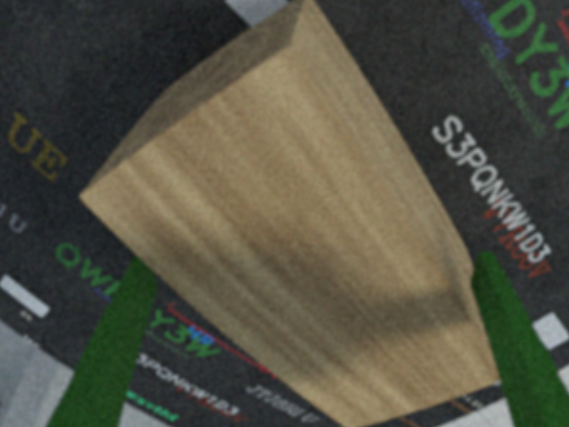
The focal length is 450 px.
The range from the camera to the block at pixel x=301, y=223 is 9.7 cm.
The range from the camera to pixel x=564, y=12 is 11.8 cm.
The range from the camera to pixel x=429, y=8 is 12.5 cm.
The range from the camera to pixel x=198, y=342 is 23.4 cm.
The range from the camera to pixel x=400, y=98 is 14.4 cm.
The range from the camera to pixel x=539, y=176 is 15.6 cm.
